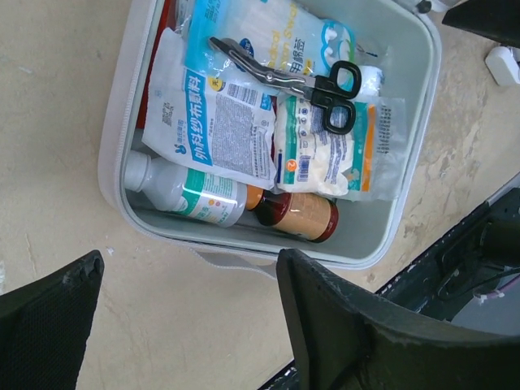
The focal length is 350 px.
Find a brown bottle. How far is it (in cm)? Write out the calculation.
Position in the image: (301, 214)
Opposite edges: (284, 231), (296, 193)
Size in the image = √((296 − 284)² + (231 − 193)²) = 40 px
Actual size ≈ 3.5 cm
Depth = focal length × actual size / size in the image = 350 × 3.5 / 40 = 30.6 cm
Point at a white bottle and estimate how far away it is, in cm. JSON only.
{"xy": [188, 192], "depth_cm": 25.5}
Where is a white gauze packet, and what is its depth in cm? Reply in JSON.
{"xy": [208, 132], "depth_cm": 25.8}
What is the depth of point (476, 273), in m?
0.507
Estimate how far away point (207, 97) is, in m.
0.264
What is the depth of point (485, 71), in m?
0.468
